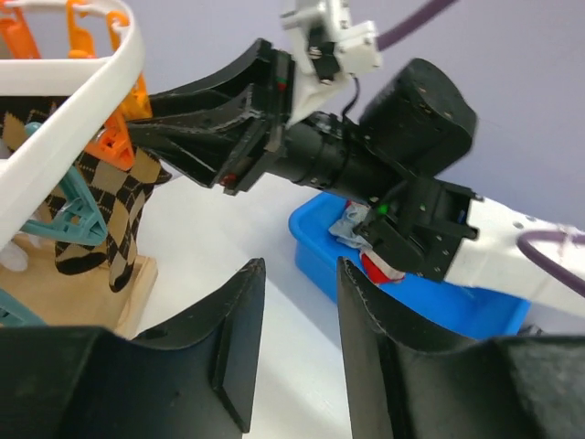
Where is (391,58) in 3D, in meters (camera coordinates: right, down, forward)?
(0.183, -0.312, 0.688)

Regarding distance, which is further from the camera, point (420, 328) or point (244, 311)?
point (244, 311)

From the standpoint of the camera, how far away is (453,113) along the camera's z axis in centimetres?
22.8

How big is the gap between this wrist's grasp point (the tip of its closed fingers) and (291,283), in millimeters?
535

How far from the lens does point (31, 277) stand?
0.567m

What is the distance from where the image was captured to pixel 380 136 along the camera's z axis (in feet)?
0.816

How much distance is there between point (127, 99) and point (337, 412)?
520mm

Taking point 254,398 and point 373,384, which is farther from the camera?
point 254,398

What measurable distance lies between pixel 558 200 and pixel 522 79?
213mm

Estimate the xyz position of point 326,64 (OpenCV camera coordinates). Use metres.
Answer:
(0.016, -0.082, 0.187)

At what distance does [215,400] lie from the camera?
6.8cm

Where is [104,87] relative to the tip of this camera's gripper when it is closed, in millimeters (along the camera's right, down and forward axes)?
(-90, -80, 14)

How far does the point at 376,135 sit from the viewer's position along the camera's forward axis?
0.251 metres

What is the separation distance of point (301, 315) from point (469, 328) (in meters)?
0.326

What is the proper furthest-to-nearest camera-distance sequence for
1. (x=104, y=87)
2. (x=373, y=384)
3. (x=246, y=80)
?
(x=246, y=80) → (x=104, y=87) → (x=373, y=384)

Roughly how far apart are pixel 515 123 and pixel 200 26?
0.545 meters

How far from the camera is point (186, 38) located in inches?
22.53

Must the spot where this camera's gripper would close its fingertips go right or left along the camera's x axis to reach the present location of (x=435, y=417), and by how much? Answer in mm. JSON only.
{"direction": "right", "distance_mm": 18}

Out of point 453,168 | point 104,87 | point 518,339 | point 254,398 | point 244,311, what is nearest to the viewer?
point 518,339

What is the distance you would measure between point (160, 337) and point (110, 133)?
0.723ft

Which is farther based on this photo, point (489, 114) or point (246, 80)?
point (489, 114)

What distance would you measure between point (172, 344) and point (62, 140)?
0.123 meters

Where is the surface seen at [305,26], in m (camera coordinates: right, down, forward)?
(0.004, -0.095, 0.174)

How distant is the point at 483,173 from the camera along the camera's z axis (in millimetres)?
666

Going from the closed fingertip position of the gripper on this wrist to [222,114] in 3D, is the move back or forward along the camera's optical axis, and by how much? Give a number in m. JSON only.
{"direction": "forward", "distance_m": 0.076}

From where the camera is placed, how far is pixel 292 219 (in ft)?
2.002

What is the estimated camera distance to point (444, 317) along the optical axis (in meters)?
0.700
